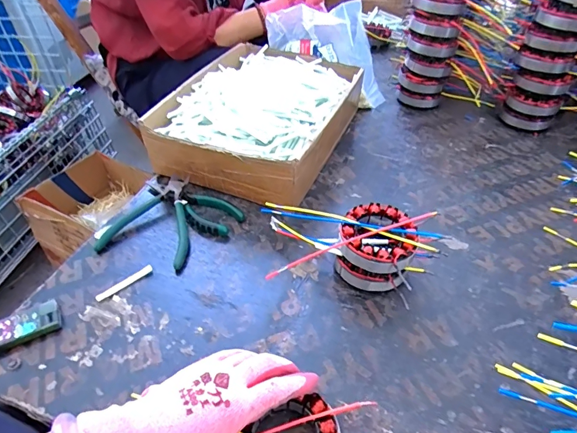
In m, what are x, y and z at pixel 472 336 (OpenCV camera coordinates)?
(0.192, 0.125, 0.415)

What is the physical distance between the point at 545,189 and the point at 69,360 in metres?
0.66

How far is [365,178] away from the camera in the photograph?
0.61 meters

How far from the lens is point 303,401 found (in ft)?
1.14

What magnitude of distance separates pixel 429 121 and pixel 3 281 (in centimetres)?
109.7

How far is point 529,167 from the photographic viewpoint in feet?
2.06

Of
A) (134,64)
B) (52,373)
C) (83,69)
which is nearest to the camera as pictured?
(52,373)

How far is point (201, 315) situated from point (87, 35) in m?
1.01

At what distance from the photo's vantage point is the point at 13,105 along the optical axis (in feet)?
3.85

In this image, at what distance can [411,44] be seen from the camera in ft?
2.31

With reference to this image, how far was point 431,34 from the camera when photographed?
0.65 m

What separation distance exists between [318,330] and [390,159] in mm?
334

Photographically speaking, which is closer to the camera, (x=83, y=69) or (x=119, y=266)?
(x=119, y=266)

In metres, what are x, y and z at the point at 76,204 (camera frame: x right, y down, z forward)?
(-0.589, -0.033, 1.104)

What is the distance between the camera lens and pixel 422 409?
364mm

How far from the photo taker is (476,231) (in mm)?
532

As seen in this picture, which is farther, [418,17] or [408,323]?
[418,17]

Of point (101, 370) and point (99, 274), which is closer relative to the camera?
point (101, 370)

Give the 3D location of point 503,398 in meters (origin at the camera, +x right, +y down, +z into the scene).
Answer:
(0.200, 0.170, 0.370)

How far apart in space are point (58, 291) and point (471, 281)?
1.571 feet

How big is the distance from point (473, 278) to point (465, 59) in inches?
16.94

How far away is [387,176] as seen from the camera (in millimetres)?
614

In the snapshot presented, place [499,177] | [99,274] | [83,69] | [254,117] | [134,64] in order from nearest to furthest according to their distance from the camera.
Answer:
[99,274]
[254,117]
[499,177]
[134,64]
[83,69]
